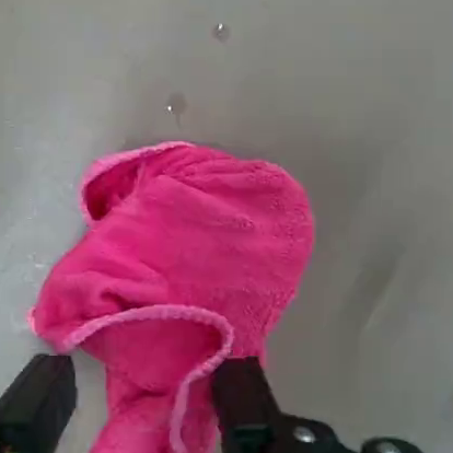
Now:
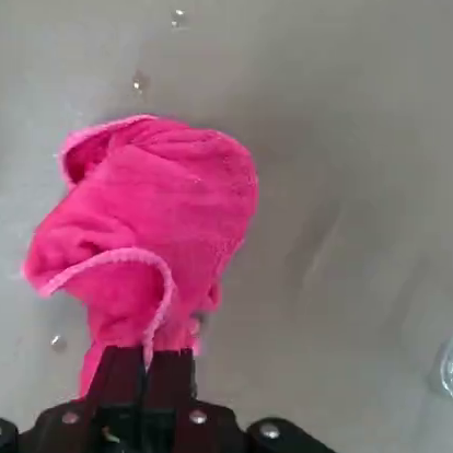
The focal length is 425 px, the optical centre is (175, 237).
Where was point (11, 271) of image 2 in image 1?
[16, 320]
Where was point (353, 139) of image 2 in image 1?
[421, 173]
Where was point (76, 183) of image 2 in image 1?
[97, 219]
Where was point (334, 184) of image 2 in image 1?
[397, 225]
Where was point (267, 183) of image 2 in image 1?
[319, 222]
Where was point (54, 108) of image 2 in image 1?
[74, 132]
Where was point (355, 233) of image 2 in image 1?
[420, 283]
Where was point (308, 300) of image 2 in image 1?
[364, 360]
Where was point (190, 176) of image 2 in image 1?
[235, 215]
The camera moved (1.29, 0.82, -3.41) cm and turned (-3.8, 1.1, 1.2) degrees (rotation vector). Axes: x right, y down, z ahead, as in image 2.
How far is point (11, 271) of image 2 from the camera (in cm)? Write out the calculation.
Same point in image 1: (16, 320)
Lens distortion: small
Without the rotation = (16, 320) rotated by (3.8, -1.1, -1.2) degrees = (10, 295)
Disparity in y = 295 − 271 = 24 px
Pixels from centre = 295 − 237 = 58 px
Depth = (focal length × move down − pixels from centre × move ahead) / disparity = (425 × 0.82 − 58 × (-3.41)) / 24 = (348.5 − (-197.78)) / 24 = 546.28 / 24 = 22.8 cm
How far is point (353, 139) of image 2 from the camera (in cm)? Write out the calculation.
Same point in image 1: (421, 173)
Lens distortion: small
Without the rotation = (421, 173) rotated by (3.8, -1.1, -1.2) degrees = (412, 140)
Disparity in x = 412 − 353 = 59 px
Pixels from centre = 412 − 175 = 237 px
Depth = (focal length × move right − pixels from centre × move ahead) / disparity = (425 × 1.29 − 237 × (-3.41)) / 59 = (548.25 − (-808.17)) / 59 = 1356.42 / 59 = 23.0 cm
